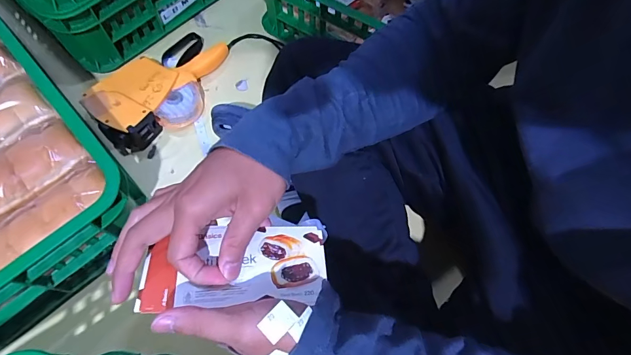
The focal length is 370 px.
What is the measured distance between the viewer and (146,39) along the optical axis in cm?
70.7

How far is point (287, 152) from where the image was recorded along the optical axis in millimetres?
280

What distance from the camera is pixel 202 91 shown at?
2.182 ft

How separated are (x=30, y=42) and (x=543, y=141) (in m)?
0.891

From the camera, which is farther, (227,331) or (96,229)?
(96,229)

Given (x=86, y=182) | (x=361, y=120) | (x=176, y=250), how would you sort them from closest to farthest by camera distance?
(x=176, y=250) < (x=361, y=120) < (x=86, y=182)

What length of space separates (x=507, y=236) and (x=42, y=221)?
569 mm

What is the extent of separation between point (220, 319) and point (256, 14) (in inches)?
28.92

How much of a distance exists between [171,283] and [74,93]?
590mm

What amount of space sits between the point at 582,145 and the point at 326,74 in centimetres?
20.4

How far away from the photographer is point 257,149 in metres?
0.267

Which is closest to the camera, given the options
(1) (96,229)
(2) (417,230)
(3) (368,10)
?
(1) (96,229)

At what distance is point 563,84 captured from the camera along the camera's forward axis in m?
0.256

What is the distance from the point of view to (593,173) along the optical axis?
0.761 feet

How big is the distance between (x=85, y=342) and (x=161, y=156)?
0.957 ft

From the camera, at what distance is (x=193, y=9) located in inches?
29.30

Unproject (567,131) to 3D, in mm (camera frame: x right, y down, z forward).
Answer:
(172, -31, 255)

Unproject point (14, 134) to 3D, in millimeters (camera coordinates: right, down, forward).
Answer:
(-462, -66, 551)

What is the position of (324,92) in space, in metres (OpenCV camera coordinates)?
(0.007, -0.070, 0.302)

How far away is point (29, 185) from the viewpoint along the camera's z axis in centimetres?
51.3

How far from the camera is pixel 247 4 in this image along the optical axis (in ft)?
2.634

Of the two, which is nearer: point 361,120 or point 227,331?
point 227,331

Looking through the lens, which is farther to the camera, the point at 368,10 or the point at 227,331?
the point at 368,10
